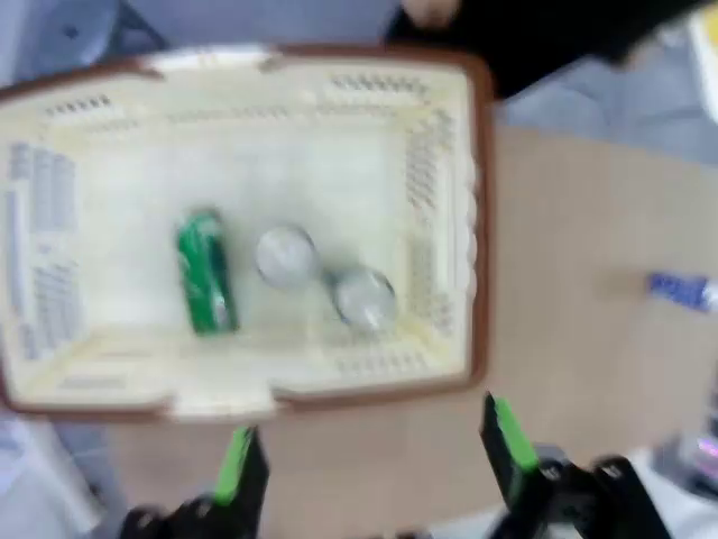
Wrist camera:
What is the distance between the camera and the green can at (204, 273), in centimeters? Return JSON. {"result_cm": 37.9}
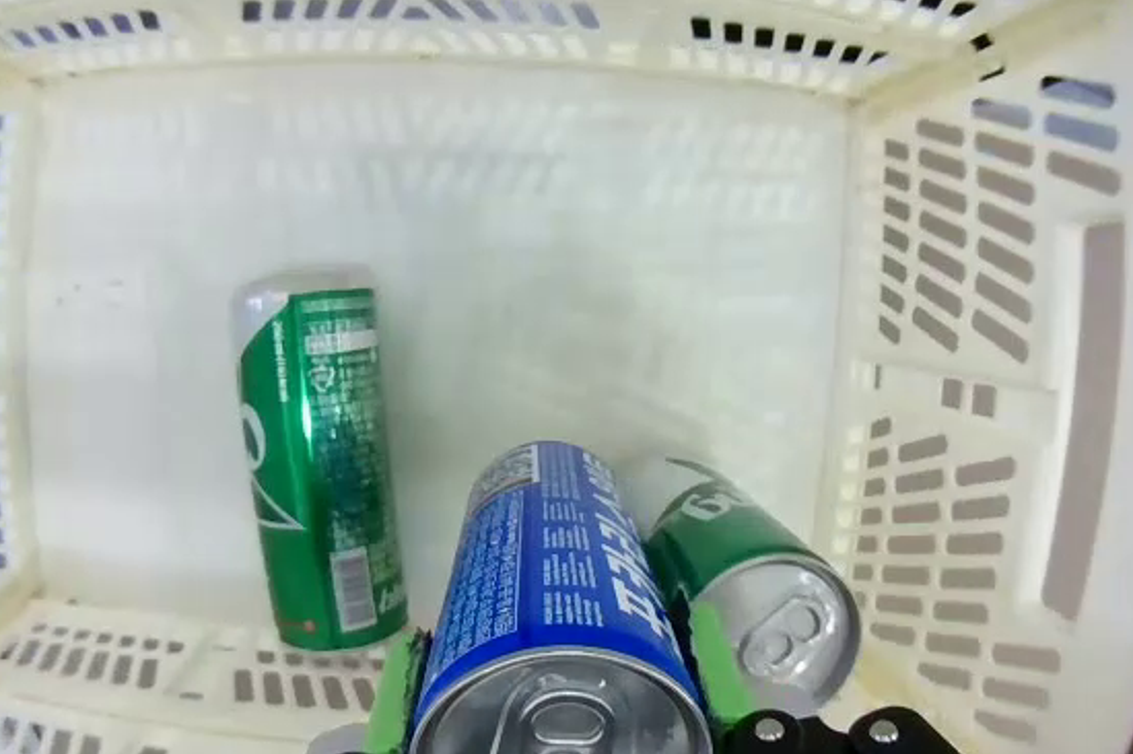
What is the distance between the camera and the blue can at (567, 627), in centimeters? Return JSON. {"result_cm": 10.5}
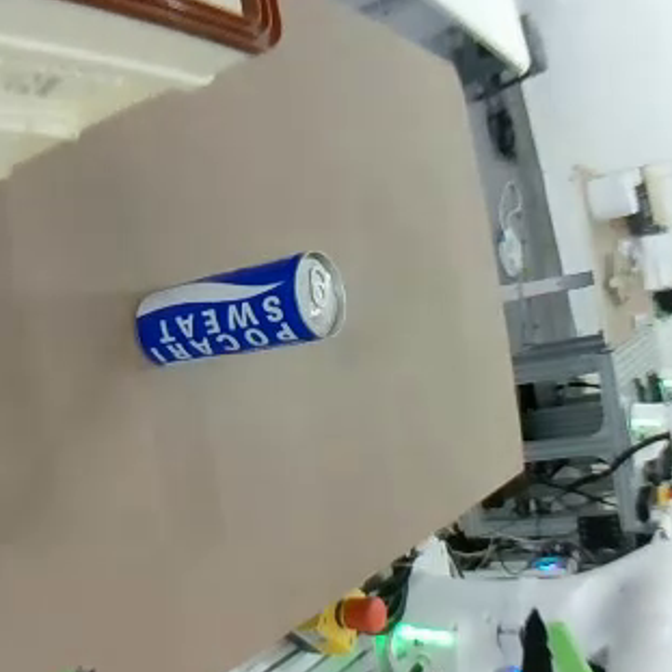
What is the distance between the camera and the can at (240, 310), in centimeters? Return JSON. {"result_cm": 44.9}
